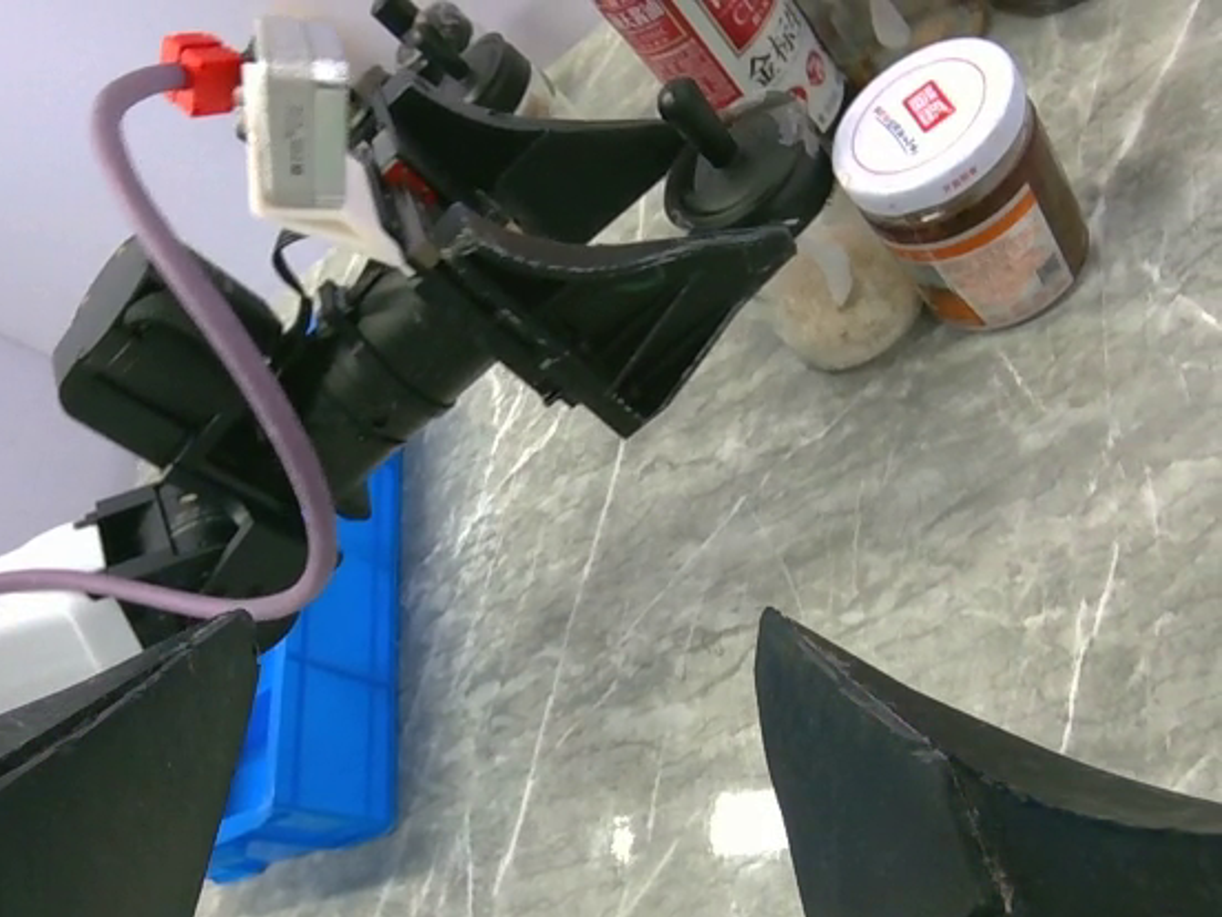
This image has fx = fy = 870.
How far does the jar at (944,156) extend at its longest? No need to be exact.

4 inches

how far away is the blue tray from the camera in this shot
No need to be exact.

18 inches

